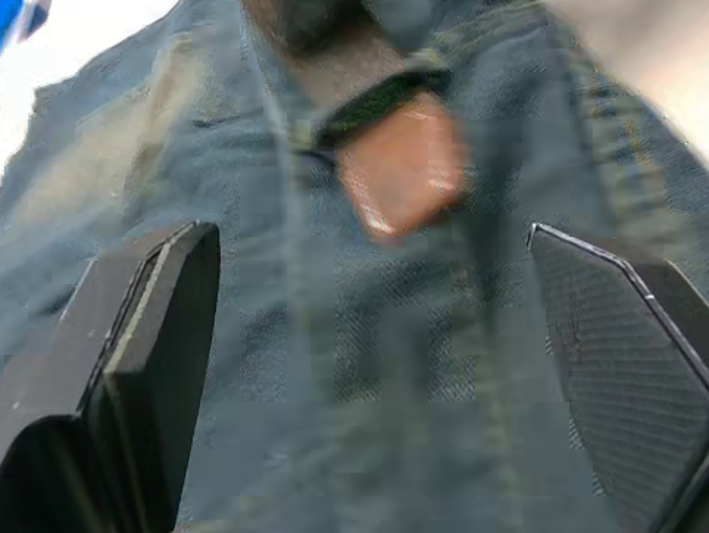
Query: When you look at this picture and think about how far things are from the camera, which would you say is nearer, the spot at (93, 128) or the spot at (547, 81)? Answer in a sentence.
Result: The spot at (93, 128) and the spot at (547, 81) differ in depth, and the closer of them is the spot at (547, 81).
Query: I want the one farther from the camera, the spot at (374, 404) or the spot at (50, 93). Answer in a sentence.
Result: Measured from the camera, the farther of the spot at (374, 404) and the spot at (50, 93) is the spot at (50, 93).
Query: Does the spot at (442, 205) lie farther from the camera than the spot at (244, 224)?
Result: no
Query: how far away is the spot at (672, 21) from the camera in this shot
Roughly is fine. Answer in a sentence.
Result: In camera coordinates, the spot at (672, 21) has a depth of 178 millimeters.
